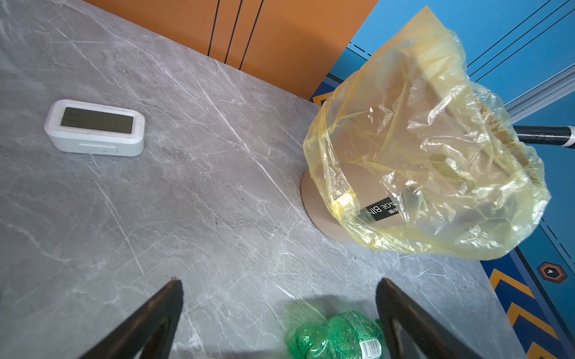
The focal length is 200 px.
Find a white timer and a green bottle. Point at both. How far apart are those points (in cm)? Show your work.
White timer: at (84, 127), depth ≈ 23.4 cm
Green bottle: at (348, 337), depth ≈ 23.8 cm
Gap across the image ≈ 38.5 cm
Depth gap = 23.8 - 23.4 = 0.4 cm
Distance = √(gap across the image² + depth gap²) = √(38.5² + 0.4²) = 38.5 cm
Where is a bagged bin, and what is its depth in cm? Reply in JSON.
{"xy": [410, 125], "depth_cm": 17.4}
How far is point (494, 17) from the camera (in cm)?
42.9
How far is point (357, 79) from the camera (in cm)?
22.5
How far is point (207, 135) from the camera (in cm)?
34.5
